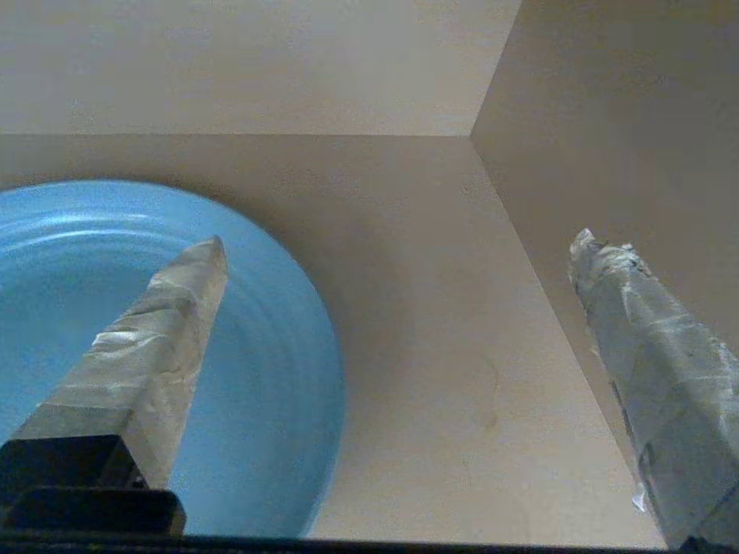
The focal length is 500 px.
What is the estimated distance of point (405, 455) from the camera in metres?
0.191

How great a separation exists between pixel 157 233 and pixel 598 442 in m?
0.216

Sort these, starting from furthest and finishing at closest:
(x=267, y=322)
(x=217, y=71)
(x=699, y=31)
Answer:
(x=217, y=71)
(x=267, y=322)
(x=699, y=31)

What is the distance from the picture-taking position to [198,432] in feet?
0.605

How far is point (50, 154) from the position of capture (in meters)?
0.266

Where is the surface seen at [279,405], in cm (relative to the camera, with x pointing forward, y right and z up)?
(18.9, -3.5, -5.0)

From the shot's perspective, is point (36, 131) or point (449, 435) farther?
point (36, 131)

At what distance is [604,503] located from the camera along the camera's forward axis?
7.50 inches

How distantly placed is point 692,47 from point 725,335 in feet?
0.319

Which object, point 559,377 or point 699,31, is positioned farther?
point 559,377

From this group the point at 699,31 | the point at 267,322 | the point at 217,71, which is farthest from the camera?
the point at 217,71

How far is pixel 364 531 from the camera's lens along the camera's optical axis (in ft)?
0.567

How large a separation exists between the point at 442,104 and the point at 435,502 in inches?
9.05

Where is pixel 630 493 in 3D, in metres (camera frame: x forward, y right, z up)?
(0.194, 0.103, -0.086)

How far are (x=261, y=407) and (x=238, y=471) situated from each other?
0.081ft

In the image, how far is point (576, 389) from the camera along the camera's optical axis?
0.718 feet

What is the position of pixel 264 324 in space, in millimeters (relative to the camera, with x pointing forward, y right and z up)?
(209, -45, -20)

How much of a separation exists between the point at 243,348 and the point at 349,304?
5.3cm

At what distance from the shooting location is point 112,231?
0.740ft

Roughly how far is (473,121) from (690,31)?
158 mm

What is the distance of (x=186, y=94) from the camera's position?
27.2cm

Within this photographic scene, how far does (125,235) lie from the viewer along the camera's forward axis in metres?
0.226

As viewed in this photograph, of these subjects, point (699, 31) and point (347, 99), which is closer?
point (699, 31)
